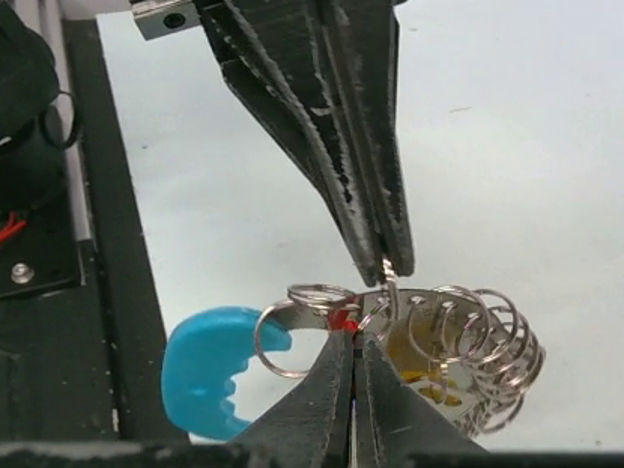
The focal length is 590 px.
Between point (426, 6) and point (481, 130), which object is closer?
point (481, 130)

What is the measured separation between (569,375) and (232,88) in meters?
0.329

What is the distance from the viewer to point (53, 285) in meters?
0.420

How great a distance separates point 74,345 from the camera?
1.291ft

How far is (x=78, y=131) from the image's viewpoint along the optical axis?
0.532m

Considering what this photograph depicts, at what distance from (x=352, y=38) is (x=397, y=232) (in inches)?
1.75

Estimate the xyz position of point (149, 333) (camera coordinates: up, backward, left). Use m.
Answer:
(-0.068, -0.408, 0.111)

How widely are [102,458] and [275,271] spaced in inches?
16.09

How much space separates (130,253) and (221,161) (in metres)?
0.117

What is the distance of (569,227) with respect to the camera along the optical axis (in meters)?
0.481

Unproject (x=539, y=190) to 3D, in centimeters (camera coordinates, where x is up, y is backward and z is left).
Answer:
(3.9, -50.8, -20.0)

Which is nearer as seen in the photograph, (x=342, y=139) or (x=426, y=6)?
(x=342, y=139)

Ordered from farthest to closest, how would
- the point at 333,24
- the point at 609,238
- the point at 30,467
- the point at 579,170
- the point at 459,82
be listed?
the point at 459,82 > the point at 579,170 > the point at 609,238 > the point at 333,24 > the point at 30,467

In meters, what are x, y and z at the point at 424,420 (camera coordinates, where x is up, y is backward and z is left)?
(-0.028, -0.086, -0.017)

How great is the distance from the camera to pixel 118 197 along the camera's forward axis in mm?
488

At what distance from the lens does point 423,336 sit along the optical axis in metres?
0.161

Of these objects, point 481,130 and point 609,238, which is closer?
point 609,238

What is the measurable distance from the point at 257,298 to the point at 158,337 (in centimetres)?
7.3

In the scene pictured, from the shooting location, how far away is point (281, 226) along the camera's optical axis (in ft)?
1.551

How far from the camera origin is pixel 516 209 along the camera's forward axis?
0.492 metres

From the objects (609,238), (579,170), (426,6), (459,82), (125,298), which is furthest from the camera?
(426,6)

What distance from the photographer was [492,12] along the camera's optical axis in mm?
696

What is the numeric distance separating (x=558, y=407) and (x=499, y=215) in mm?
172
